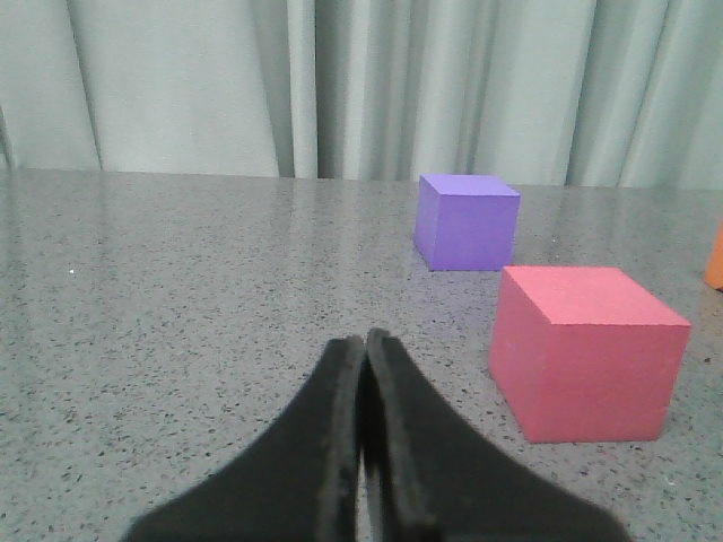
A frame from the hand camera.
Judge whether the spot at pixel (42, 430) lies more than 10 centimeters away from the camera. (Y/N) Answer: Y
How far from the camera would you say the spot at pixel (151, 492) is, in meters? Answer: Approx. 0.204 meters
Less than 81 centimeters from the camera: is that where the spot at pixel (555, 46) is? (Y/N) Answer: Y
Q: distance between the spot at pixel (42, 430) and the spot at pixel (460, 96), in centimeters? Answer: Approx. 55.1 centimeters
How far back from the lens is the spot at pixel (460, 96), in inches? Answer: Approx. 25.7 inches
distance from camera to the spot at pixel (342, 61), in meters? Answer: Approx. 0.638 meters
